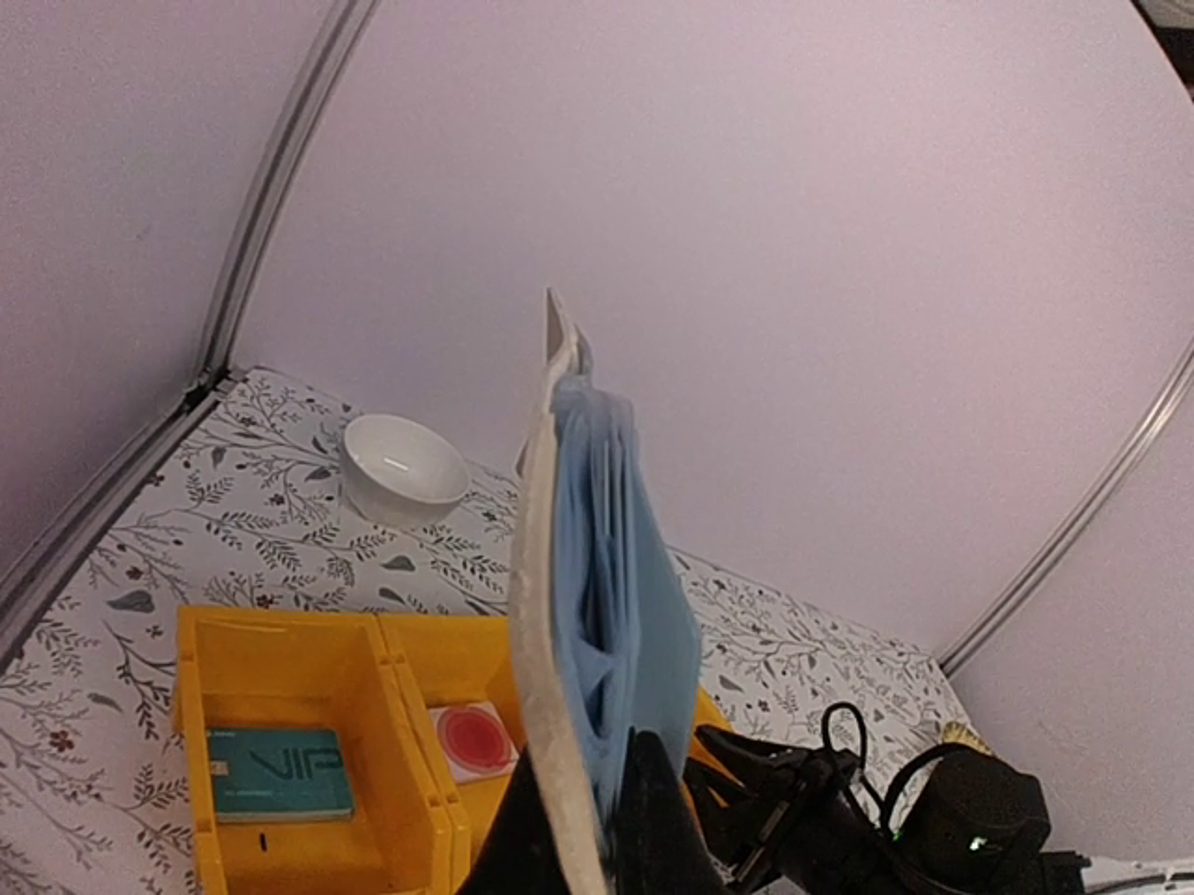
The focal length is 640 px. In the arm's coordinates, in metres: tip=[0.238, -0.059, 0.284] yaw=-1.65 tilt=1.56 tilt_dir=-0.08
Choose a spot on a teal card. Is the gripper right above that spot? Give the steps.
Teal card: pixel (271, 774)
Going straight down, the gripper lands: below the image
Gap right in the image ≈ -0.047 m
Gap up in the image ≈ 0.113 m
Image right, in the arm's axes = (cos(yaw), sin(yaw)) = (cos(-1.65), sin(-1.65)) = (-0.079, -0.997)
Image up, in the arm's axes = (-sin(yaw), cos(yaw)) = (0.997, -0.079)
Move = gap right × image right + gap up × image up = -0.047 × (-0.079, -0.997) + 0.113 × (0.997, -0.079) = (0.116, 0.038) m
Target = tip + move = (0.238, -0.059) + (0.116, 0.038) = (0.354, -0.021) m
Distance to move = √(0.116² + 0.038²) = 0.122 m
Lined up (within 0.02 m)? 0.122 ≥ 0.02, so no
